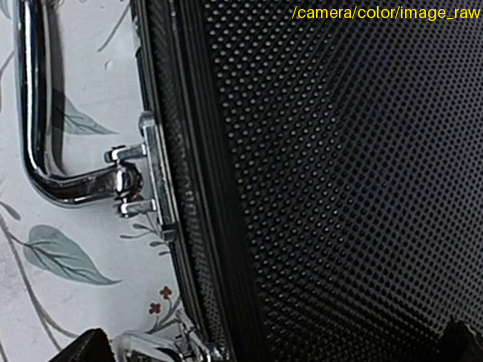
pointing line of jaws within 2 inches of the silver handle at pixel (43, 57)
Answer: no
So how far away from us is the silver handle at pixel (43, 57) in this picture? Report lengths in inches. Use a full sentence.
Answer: From the lens, the silver handle at pixel (43, 57) is about 4.5 inches away.
